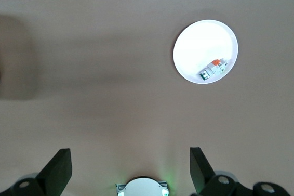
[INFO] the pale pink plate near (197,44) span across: 187 mm
